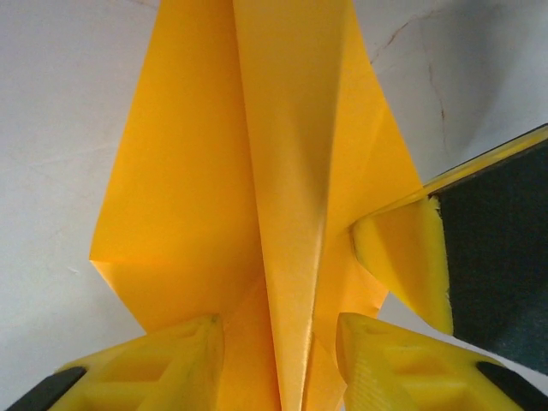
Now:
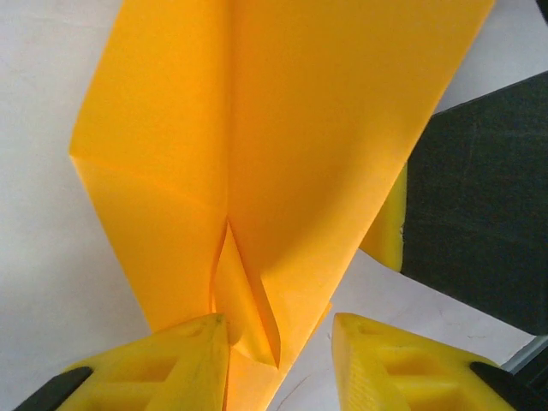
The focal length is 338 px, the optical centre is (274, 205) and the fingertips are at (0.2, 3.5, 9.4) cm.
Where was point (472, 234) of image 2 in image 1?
[525, 298]
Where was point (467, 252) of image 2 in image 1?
[524, 317]
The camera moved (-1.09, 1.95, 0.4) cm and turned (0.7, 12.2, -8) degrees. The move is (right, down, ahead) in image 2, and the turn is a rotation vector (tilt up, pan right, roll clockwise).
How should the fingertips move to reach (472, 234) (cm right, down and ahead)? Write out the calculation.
Match in image 1: (525, 298)
Lens distortion: small
Corrected for the turn = (525, 298) rotated by (-0.7, -12.2, 8) degrees = (415, 317)
Parallax in y = 317 − 234 = 83 px
Pixels from centre = 317 − 205 = 112 px
Depth = (focal length × move down − pixels from centre × move ahead) / parallax = (338 × 1.95 − 112 × 0.4) / 83 = (659.1 − 44.8) / 83 = 614.3 / 83 = 7.4 cm
Right of the camera = (x − centre x) × depth / focal length = (472 − 274) × 7.4 / 338 = 4.3 cm
Down from the camera = (y − centre y) × depth / focal length = (234 − 205) × 7.4 / 338 = 0.6 cm
From the fingertips = (right, down, depth) − fingertips = (4.3, 0.6, 7.4) − (0.2, 3.5, 9.4) = (4.1, -2.9, -2.0) cm
Between the fingers? no
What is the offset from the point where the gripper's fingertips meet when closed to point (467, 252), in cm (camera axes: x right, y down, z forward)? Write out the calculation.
Match in image 1: (524, 317)
Lens distortion: small
Corrected for the turn = (524, 317) rotated by (-0.7, -12.2, 8) degrees = (412, 334)
Parallax in y = 334 − 252 = 82 px
Pixels from centre = 334 − 205 = 129 px
Depth = (focal length × move down − pixels from centre × move ahead) / parallax = (338 × 1.95 − 129 × 0.4) / 82 = (659.1 − 51.6) / 82 = 607.5 / 82 = 7.4 cm
Right of the camera = (x − centre x) × depth / focal length = (467 − 274) × 7.4 / 338 = 4.2 cm
Down from the camera = (y − centre y) × depth / focal length = (252 − 205) × 7.4 / 338 = 1.0 cm
From the fingertips = (right, down, depth) − fingertips = (4.2, 1.0, 7.4) − (0.2, 3.5, 9.4) = (4.0, -2.5, -2.0) cm
Between the fingers? no
